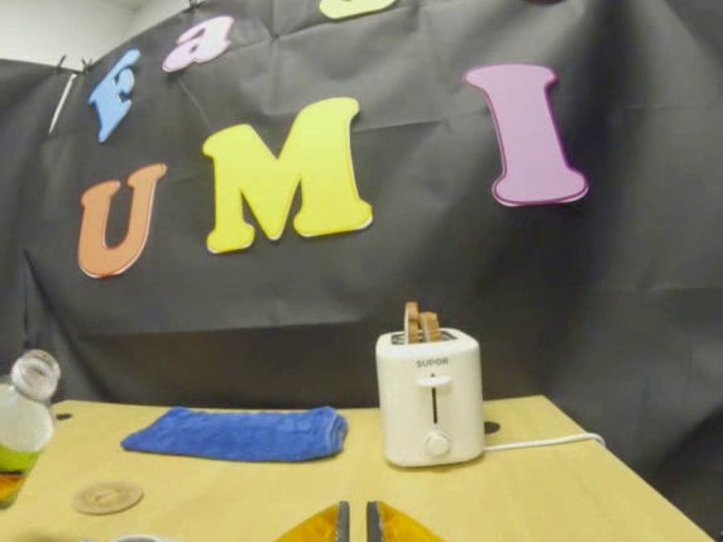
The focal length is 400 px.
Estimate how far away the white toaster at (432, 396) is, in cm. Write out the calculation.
Actual size ~ 12.0 cm
Edges: (379, 400), (482, 394)
Size in the image = sqrt((482 - 379)**2 + (400 - 394)**2) = 103 px
Distance = focal length * actual size / size in the image = 400 * 12.0 / 103 = 46.6 cm
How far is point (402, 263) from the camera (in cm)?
66.2
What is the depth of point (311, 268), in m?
0.715
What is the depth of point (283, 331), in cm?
72.6
